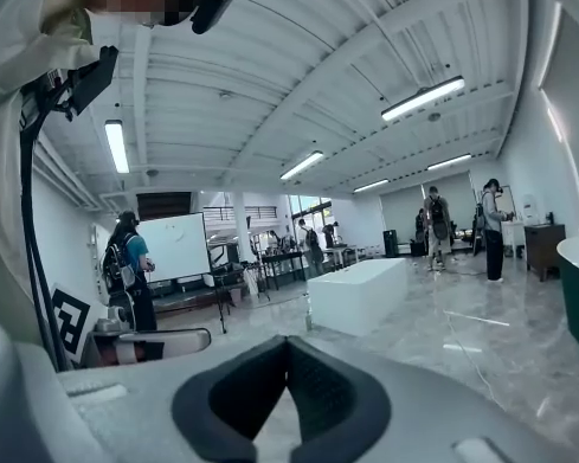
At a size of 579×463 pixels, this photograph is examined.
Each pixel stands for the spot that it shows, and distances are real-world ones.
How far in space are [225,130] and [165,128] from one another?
89.1cm

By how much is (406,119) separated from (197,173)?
13.927ft

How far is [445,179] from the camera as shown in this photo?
4.276m

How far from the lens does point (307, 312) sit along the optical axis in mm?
2473

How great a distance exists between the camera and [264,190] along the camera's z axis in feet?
14.534

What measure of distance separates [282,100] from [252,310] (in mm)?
3272

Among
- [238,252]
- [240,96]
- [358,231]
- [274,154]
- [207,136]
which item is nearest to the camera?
[240,96]

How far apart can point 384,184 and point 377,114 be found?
2.815m

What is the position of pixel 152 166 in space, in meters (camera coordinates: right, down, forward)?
(-2.154, -1.069, 2.328)

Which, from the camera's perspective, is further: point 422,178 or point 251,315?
point 422,178

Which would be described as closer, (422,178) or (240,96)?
(240,96)

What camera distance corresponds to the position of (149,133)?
6.572 ft

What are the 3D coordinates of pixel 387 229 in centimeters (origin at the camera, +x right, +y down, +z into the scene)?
(296.2, -10.7, 496.3)

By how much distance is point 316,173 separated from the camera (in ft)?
15.068

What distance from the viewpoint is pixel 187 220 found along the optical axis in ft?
7.756

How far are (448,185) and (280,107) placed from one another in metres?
5.326

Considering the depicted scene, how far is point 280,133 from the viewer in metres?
2.823

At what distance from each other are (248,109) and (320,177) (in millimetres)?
2874

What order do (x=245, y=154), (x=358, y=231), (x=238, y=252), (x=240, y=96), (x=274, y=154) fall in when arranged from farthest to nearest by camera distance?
(x=358, y=231) → (x=238, y=252) → (x=274, y=154) → (x=245, y=154) → (x=240, y=96)

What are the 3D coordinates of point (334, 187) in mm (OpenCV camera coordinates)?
(1258, -1241, 4862)

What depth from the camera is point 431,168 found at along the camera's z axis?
13.097 ft

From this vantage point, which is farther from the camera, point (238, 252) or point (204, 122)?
point (238, 252)

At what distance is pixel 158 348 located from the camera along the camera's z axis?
0.475 ft
